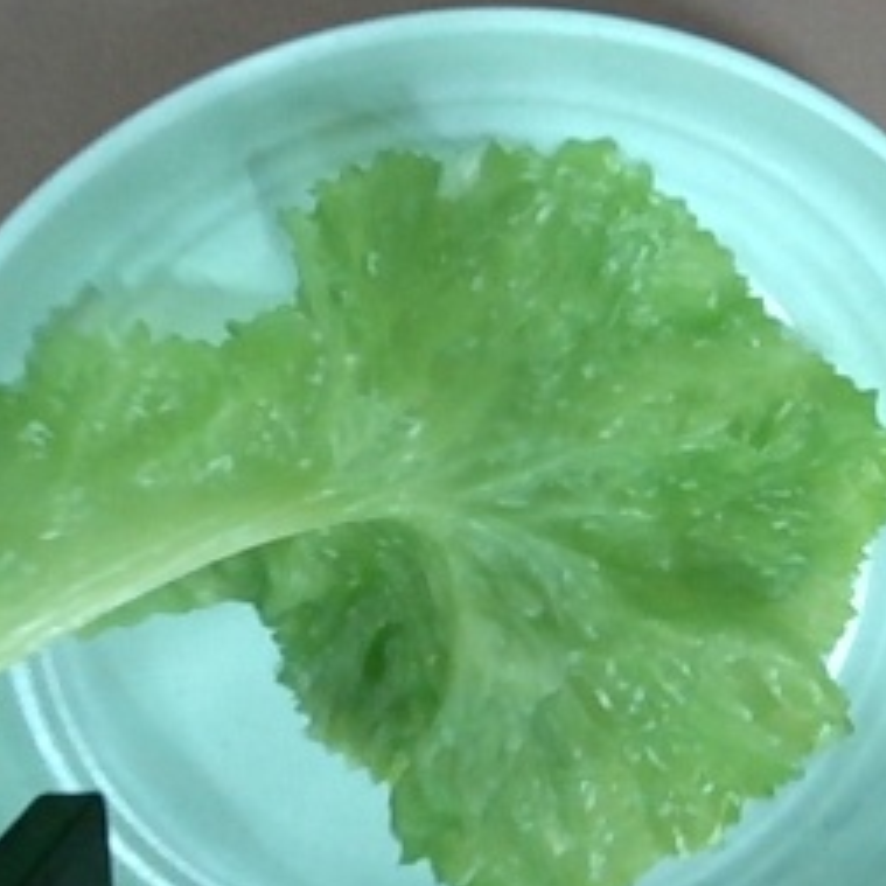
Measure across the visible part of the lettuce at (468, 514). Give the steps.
Physical size ≈ 14.5 cm
Opposite edges: (1, 385), (845, 619)
Size in the image = √((845 - 1)² + (619 - 385)²) = 876 px
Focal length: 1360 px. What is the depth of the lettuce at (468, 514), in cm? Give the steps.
Depth = focal length × physical size / size in the image = 1360 × 14.5 / 876 = 22.5 cm
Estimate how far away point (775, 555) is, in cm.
23.4
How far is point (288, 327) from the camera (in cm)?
21.0
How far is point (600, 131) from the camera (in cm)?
21.4
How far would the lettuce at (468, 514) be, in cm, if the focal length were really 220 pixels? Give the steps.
Depth = focal length × physical size / size in the image = 220 × 14.5 / 876 = 3.6 cm
